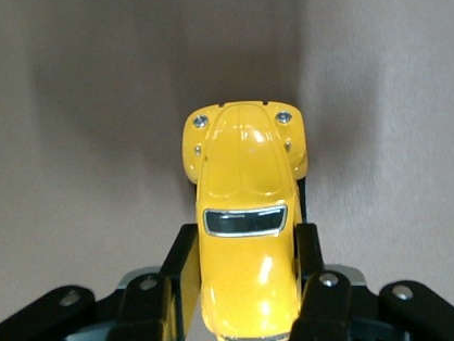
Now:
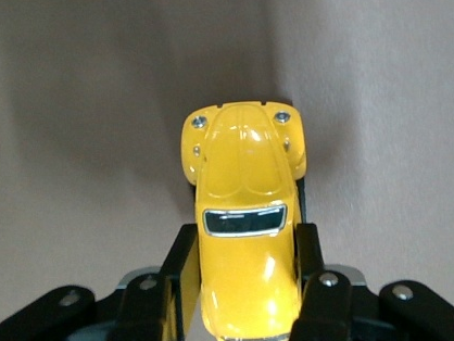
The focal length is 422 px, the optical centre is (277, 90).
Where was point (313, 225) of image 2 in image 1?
on the gripper
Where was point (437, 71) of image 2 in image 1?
[448, 294]
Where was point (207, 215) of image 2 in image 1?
moved
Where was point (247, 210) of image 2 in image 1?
moved
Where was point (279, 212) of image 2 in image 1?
moved
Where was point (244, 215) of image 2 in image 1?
moved
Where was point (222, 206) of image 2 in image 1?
moved
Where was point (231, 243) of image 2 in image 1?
moved
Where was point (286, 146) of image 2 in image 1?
moved
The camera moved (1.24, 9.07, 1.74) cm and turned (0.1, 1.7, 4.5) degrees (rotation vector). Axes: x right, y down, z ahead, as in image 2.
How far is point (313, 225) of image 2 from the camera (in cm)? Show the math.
Match in image 1: it moves with the camera, so can't triangulate
Depth by eye ≈ 15.6 cm
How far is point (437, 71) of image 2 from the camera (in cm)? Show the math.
Match in image 1: (448, 294)
Lens distortion: small
Without the rotation = (448, 294) rotated by (-0.1, -1.7, -4.5) degrees = (449, 279)
Parallax in y = 279 - 71 = 208 px
Pixels from centre = 279 - 90 = 189 px
Depth = (focal length × move down - pixels from centre × move ahead) / parallax = (422 × 9.07 - 189 × 1.74) / 208 = (3827.54 - 328.86) / 208 = 3498.68 / 208 = 16.8 cm
